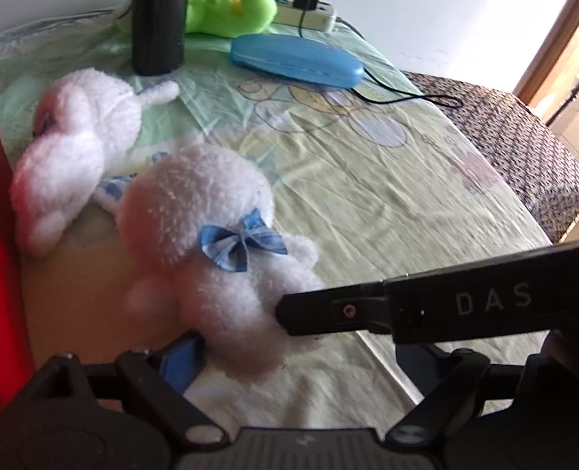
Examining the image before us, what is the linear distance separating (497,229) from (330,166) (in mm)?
169

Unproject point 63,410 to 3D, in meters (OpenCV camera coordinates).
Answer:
(-0.049, 0.037, 0.057)

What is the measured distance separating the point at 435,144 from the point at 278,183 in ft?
0.660

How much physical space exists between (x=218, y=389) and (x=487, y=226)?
26.6 cm

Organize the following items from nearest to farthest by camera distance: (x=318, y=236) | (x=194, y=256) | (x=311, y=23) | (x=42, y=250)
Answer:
(x=194, y=256) < (x=42, y=250) < (x=318, y=236) < (x=311, y=23)

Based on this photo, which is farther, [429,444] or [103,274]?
[103,274]

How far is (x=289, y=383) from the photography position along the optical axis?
17.2 cm

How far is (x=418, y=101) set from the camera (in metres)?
0.413

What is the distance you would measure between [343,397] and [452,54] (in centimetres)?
98.2

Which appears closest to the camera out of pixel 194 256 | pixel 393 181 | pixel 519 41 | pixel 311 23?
pixel 194 256

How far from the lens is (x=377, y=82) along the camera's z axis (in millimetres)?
413

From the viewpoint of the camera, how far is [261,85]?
1.123 ft

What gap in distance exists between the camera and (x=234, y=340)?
13.3 centimetres

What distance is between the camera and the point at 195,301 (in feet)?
0.451

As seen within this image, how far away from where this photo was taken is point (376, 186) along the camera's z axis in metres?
0.283

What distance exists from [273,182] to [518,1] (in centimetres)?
105.0

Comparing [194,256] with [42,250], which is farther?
[42,250]

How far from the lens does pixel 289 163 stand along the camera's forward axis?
0.906ft

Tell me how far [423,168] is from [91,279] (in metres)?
0.293

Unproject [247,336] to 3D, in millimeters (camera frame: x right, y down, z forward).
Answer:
(-17, 40, 134)

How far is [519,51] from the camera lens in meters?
0.889

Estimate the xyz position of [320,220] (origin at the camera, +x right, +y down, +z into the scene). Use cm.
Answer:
(2.1, -1.0, 24.5)
